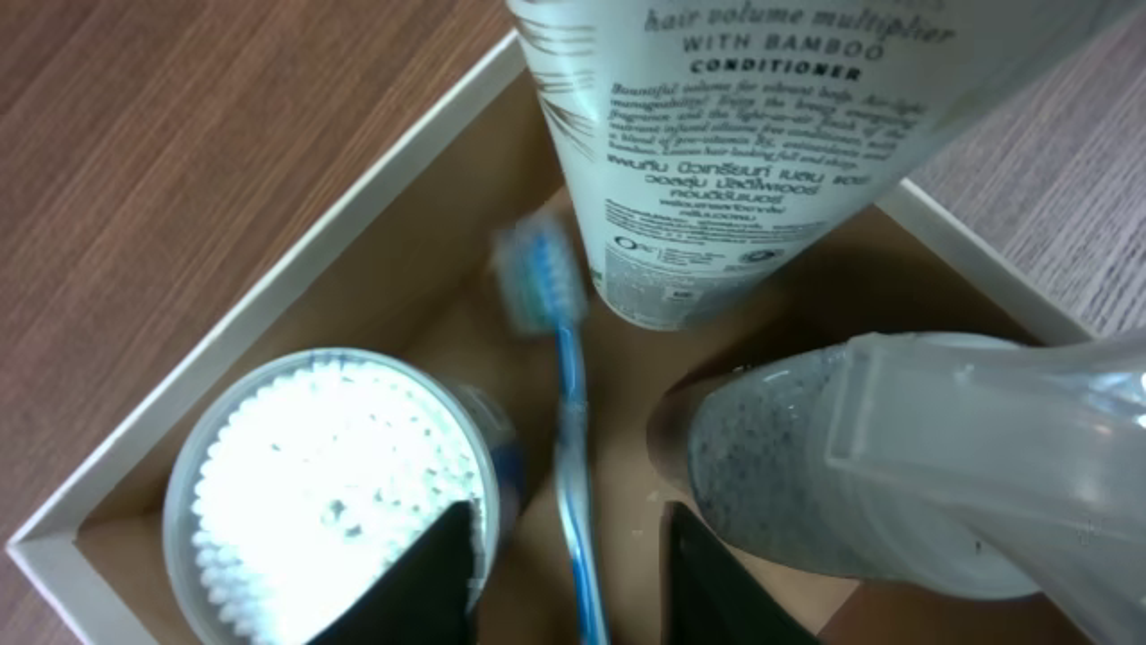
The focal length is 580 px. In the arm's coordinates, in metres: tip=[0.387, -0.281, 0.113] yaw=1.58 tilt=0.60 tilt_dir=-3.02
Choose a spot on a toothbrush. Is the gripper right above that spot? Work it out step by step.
Toothbrush: pixel (539, 275)
Where the gripper would land: (597, 462)
Offset right in the image: about -0.021 m
Offset up in the image: about 0.069 m
Image right, in the arm's axes = (cos(yaw), sin(yaw)) = (cos(1.58), sin(1.58)) = (-0.009, 1.000)
Image up, in the arm's axes = (-sin(yaw), cos(yaw)) = (-1.000, -0.009)
Move = offset right * image right + offset up * image up = -0.021 * (-0.009, 1.000) + 0.069 * (-1.000, -0.009) = (-0.069, -0.022) m
New position = tip + move = (0.387, -0.281) + (-0.069, -0.022) = (0.318, -0.303) m
Distance to move = sqrt((-0.069)^2 + (-0.022)^2) = 0.072 m
Lined up (within 0.02 m)? 0.072 >= 0.02, so no
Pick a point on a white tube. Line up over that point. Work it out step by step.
White tube: pixel (745, 113)
Where the gripper would land: (597, 462)
Offset right in the image: about 0.024 m
Offset up in the image: about 0.057 m
Image right, in the arm's axes = (cos(yaw), sin(yaw)) = (cos(1.58), sin(1.58)) = (-0.009, 1.000)
Image up, in the arm's axes = (-sin(yaw), cos(yaw)) = (-1.000, -0.009)
Move = offset right * image right + offset up * image up = 0.024 * (-0.009, 1.000) + 0.057 * (-1.000, -0.009) = (-0.057, 0.023) m
New position = tip + move = (0.387, -0.281) + (-0.057, 0.023) = (0.330, -0.258) m
Distance to move = sqrt((-0.057)^2 + 0.023^2) = 0.061 m
Already lined up (within 0.02 m)? 0.061 >= 0.02, so no
